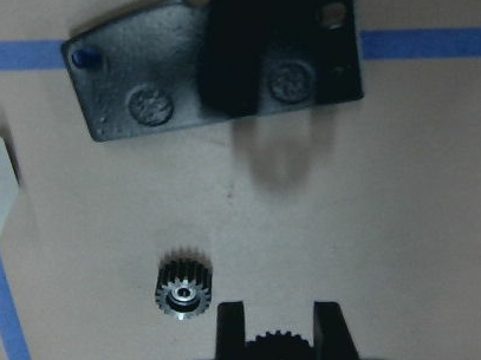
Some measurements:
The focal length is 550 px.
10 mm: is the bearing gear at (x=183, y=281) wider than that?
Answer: yes
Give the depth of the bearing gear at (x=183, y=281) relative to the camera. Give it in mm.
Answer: ~203 mm
